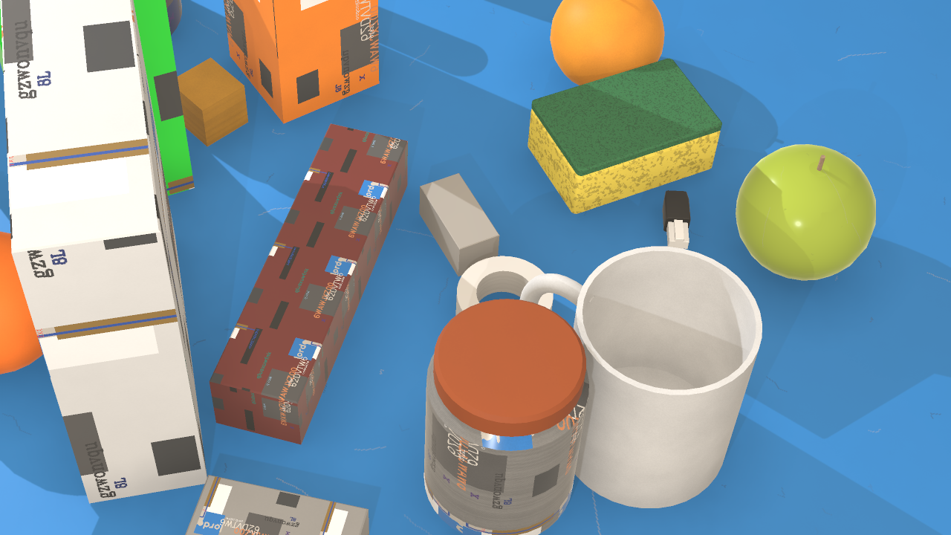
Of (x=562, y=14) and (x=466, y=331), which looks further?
(x=562, y=14)

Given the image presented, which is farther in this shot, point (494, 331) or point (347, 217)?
point (347, 217)

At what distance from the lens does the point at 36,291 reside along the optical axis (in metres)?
0.634

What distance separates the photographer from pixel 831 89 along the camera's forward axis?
982 mm

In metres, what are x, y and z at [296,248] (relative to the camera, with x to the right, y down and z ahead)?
(-0.098, -0.010, 0.828)

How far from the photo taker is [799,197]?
2.722ft

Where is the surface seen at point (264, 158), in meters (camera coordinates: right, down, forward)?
(-0.129, -0.067, 0.924)

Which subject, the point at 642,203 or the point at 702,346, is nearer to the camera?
the point at 702,346

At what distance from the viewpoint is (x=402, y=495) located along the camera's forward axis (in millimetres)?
779

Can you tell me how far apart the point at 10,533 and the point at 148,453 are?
8.3 centimetres

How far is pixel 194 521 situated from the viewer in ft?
2.411

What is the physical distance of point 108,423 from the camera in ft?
2.358

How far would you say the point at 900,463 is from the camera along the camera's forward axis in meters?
0.804

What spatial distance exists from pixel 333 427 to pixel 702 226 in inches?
10.17

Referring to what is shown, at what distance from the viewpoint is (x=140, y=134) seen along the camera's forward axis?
2.153 feet

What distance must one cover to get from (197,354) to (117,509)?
0.102 metres

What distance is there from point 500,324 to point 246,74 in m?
0.335

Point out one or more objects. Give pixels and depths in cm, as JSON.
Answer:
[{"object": "jar", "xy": [504, 418], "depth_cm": 67.8}, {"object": "sponge", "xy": [622, 134], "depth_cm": 89.2}]
